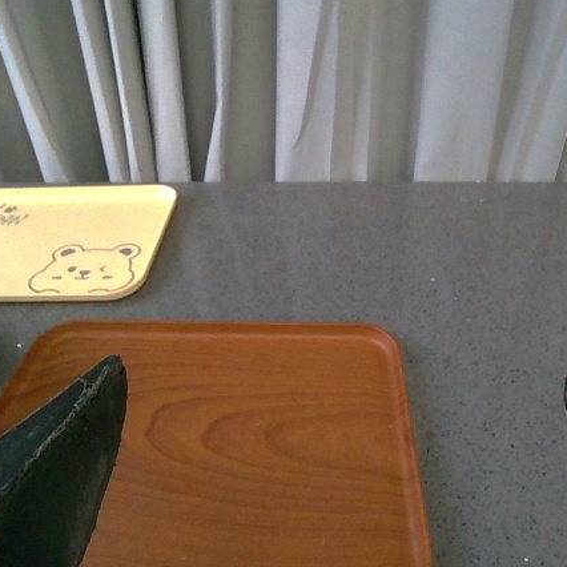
- How far forward must the end effector still travel before its fingertips draw even with the wooden tray at x=268, y=447?
A) 11 cm
B) 28 cm
C) 17 cm
- C) 17 cm
- Aligning with the wooden tray at x=268, y=447. Lateral correction? Vertical correction?
A) right: 3 cm, then up: 23 cm
B) left: 3 cm, then down: 23 cm
C) right: 3 cm, then down: 23 cm
D) left: 3 cm, then up: 23 cm
- B) left: 3 cm, then down: 23 cm
